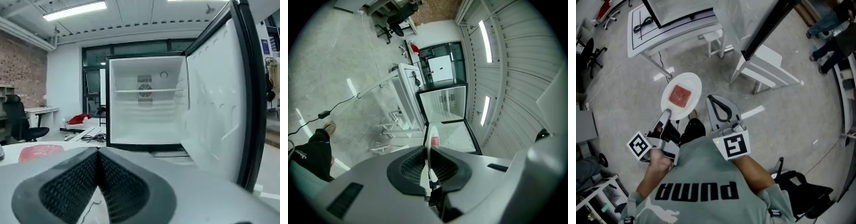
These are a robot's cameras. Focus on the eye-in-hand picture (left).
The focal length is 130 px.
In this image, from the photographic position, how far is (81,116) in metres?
3.106

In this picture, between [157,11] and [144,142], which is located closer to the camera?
[144,142]

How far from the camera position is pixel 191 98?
601mm

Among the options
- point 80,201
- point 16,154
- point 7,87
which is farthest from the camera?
point 7,87

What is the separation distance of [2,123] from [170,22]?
466.2cm

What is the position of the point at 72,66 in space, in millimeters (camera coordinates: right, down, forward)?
(-1935, -1286, 3414)

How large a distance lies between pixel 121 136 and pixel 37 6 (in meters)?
2.779

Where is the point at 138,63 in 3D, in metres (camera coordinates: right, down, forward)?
(0.000, -0.256, 0.693)

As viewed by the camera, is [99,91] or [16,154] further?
[99,91]

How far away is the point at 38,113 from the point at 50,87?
142.1 cm

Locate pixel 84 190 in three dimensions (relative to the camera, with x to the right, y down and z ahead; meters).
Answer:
(-0.037, 0.061, 0.093)

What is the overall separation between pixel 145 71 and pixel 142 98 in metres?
0.172

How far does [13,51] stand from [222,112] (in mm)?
3742

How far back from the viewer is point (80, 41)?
3.301 meters

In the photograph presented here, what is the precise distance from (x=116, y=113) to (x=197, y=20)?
372.2cm

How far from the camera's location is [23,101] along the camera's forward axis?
8.416 ft

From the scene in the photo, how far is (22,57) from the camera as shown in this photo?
91.87 inches

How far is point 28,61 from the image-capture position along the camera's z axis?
2545 millimetres

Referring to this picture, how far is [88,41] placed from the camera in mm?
3357

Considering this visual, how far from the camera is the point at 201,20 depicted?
10.047ft

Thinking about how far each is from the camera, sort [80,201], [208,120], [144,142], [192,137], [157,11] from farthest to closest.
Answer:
[157,11] > [144,142] > [192,137] > [208,120] > [80,201]

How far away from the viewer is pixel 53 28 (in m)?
2.533

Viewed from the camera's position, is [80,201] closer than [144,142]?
Yes
